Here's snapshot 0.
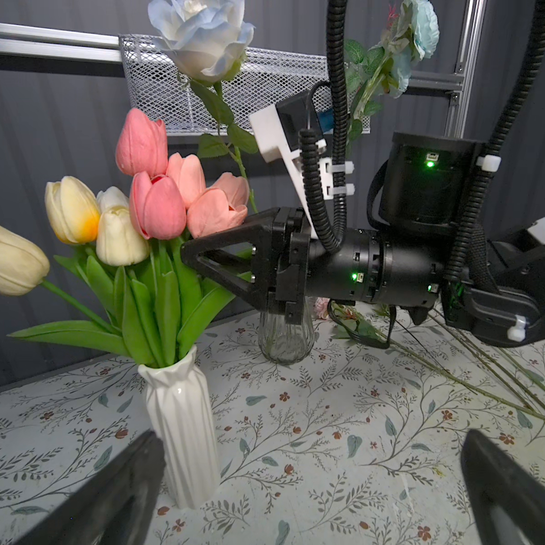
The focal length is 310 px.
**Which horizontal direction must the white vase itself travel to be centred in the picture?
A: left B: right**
B

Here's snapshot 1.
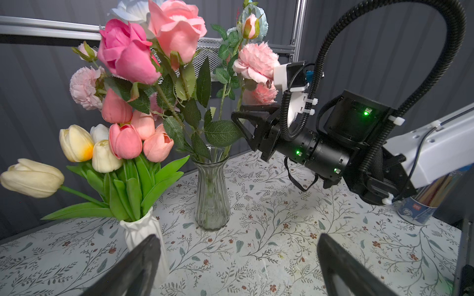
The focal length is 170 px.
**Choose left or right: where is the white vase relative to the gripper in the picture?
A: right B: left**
B

